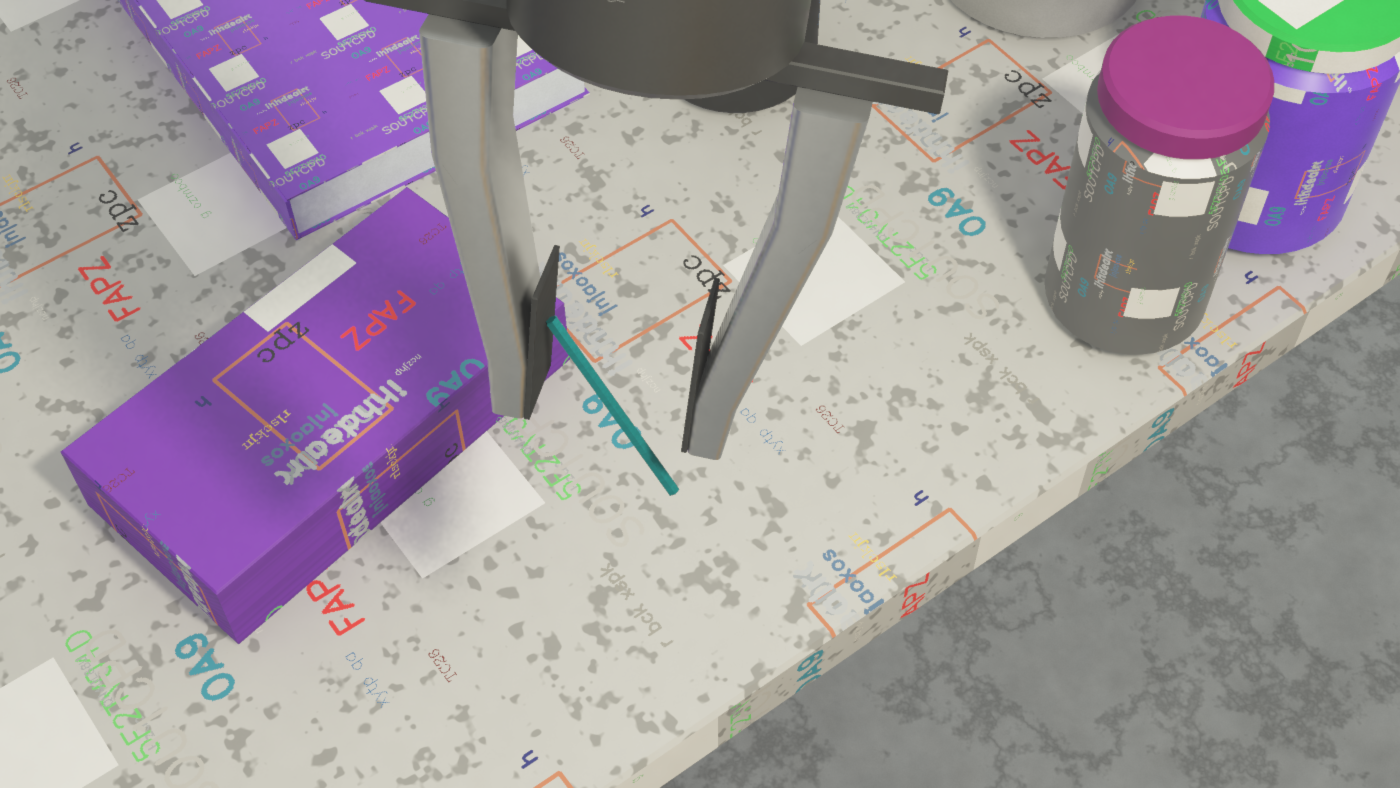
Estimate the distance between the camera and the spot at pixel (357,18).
About 838 millimeters
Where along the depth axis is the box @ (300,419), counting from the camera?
About 698 millimeters
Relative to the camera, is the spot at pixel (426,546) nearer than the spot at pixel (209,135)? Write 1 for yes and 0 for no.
1
